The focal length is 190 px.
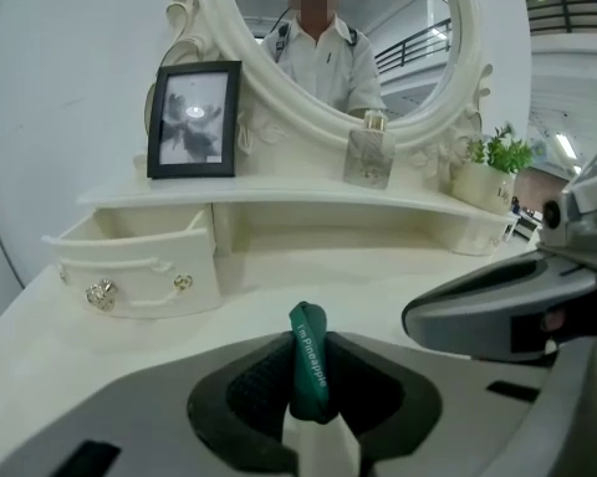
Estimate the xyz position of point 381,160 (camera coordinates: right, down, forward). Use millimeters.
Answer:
(106, -100, 217)

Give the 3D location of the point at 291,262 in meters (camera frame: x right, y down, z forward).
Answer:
(-0.009, 0.031, 0.234)

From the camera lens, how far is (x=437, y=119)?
0.260 metres

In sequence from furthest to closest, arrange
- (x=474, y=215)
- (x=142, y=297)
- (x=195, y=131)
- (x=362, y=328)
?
(x=474, y=215)
(x=195, y=131)
(x=362, y=328)
(x=142, y=297)

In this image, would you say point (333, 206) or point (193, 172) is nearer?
point (193, 172)

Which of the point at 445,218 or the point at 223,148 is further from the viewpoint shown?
the point at 445,218

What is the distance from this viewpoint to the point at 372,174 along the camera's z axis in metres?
0.227

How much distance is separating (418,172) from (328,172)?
0.621 feet

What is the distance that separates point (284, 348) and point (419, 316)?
75 mm

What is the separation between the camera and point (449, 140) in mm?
289

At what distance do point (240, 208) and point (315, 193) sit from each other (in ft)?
0.518

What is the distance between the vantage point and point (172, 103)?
0.602 ft

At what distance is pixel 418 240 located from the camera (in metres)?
0.328

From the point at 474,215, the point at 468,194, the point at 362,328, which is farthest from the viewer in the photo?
the point at 468,194

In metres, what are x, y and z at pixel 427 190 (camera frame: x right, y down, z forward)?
(0.268, -0.101, 0.336)

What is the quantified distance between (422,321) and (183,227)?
0.693 feet

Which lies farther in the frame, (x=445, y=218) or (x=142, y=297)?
(x=445, y=218)

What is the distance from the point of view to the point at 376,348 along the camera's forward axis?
0.253 feet

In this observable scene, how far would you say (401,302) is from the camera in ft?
0.605

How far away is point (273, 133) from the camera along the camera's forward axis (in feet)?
0.851

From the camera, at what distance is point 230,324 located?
0.480ft

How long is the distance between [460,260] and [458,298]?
0.290m

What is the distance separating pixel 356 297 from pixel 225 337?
132 millimetres
